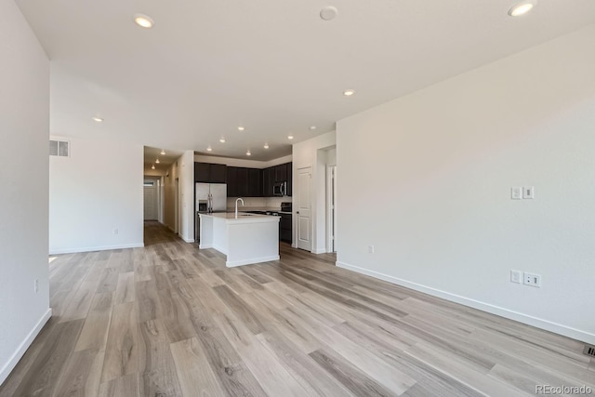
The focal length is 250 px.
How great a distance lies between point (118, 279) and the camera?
379cm

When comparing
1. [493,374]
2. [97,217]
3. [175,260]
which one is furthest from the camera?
[97,217]

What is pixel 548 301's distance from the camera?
2.29 metres

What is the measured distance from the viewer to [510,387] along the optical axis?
1605mm

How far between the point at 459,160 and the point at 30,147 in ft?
13.8

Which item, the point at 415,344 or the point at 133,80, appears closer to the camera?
the point at 415,344

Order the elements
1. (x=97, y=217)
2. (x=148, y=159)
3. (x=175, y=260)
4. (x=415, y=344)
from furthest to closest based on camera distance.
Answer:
(x=148, y=159) → (x=97, y=217) → (x=175, y=260) → (x=415, y=344)

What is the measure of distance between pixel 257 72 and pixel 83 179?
5.60 m

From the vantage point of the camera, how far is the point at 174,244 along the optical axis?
6.67 metres

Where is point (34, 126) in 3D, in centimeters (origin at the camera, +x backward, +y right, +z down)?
(-214, -228, -62)

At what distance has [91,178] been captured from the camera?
19.3 feet

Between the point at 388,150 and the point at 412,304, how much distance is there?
210cm

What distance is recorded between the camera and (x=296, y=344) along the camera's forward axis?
2076 mm

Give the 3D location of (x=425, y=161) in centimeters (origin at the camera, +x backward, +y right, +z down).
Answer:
(-320, 166, -48)

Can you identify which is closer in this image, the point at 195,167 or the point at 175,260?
the point at 175,260

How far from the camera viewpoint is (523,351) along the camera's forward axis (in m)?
1.97

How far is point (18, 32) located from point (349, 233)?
14.1 ft

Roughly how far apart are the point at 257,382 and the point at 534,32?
358 centimetres

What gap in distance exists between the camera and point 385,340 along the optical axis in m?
2.13

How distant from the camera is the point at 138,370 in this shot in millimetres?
1746

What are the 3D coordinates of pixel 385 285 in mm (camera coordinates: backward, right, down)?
(-3482, 1242, 1235)

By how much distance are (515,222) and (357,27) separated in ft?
7.94
